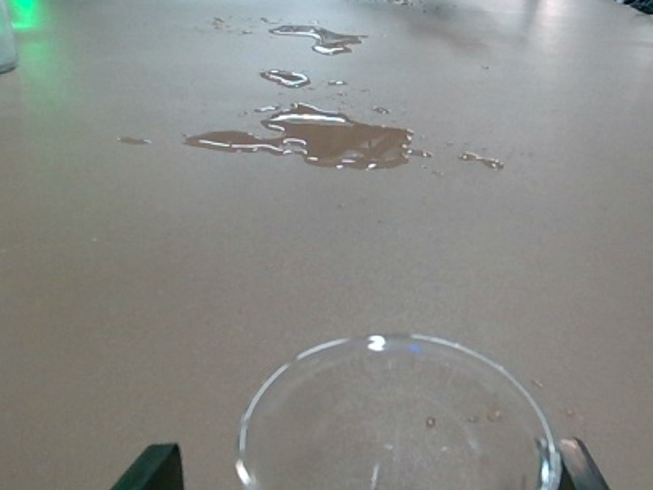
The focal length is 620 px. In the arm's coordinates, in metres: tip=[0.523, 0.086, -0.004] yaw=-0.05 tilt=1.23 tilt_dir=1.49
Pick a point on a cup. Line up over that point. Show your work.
Cup: pixel (398, 468)
Where the gripper would land: (368, 468)
Offset right in the picture ≈ 0.008 m
Offset up in the picture ≈ 0.000 m
Picture right, in the arm's axes = (cos(yaw), sin(yaw)) = (cos(-0.05), sin(-0.05)) = (0.999, -0.050)
Picture up, in the arm's axes = (-sin(yaw), cos(yaw)) = (0.050, 0.999)
Move = offset right · picture right + offset up · picture up = 0.008 · (0.999, -0.050) + 0.000 · (0.050, 0.999) = (0.008, 0.000) m
Goal = tip + move = (0.523, 0.086) + (0.008, 0.000) = (0.531, 0.086) m
Distance to move = √(0.008² + 0.000²) = 0.008 m
Lined up before the move (within 0.02 m)? 0.008 < 0.02, so yes
